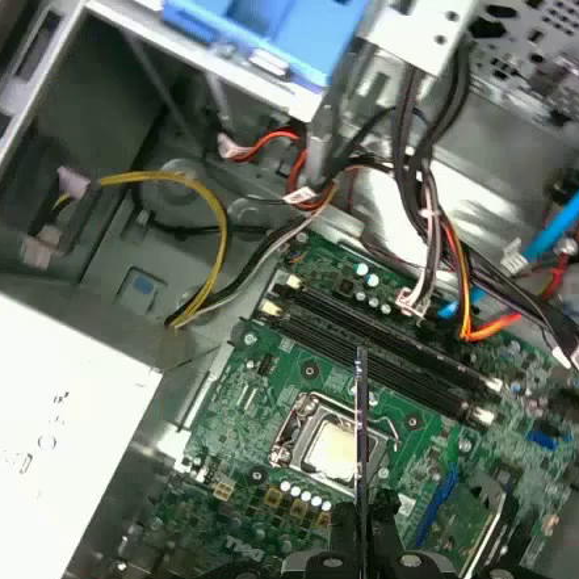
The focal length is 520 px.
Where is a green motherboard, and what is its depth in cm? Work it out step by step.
Position in the image: (487, 427)
Endpoints: (214, 385), (539, 555)
Apparent size = √((539 - 214)² + (555 - 385)²) = 367 px
Actual size ≈ 25.3 cm
Distance = focal length × actual size / apparent size = 520 × 25.3 / 367 = 35.8 cm
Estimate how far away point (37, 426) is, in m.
0.205
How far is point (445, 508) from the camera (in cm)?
35.0
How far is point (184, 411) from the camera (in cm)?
34.7
